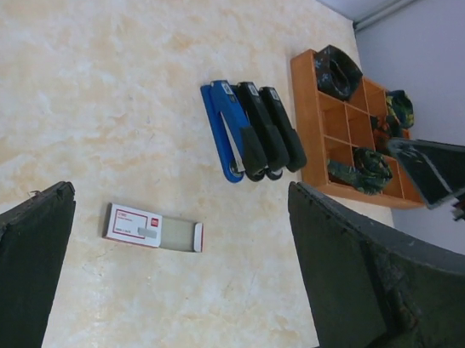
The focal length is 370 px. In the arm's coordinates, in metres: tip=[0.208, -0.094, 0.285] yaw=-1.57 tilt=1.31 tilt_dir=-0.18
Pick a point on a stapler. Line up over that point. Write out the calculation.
Stapler: pixel (243, 160)
Spot straight below the gripper: (28, 249)
Offset right in the picture ≈ 0.263 m
Offset up in the picture ≈ 0.134 m
Picture right, in the arm's axes = (cos(yaw), sin(yaw)) = (cos(-1.57), sin(-1.57)) = (0.001, -1.000)
Picture up, in the arm's axes = (-sin(yaw), cos(yaw)) = (1.000, 0.001)
Move = offset right × picture right + offset up × picture up = 0.263 × (0.001, -1.000) + 0.134 × (1.000, 0.001) = (0.134, -0.263) m
New position = tip + move = (0.208, -0.094) + (0.134, -0.263) = (0.342, -0.357) m
Length of the move = √(0.134² + (-0.263)²) = 0.295 m
Already lined up (within 0.02 m)? 0.295 ≥ 0.02, so no
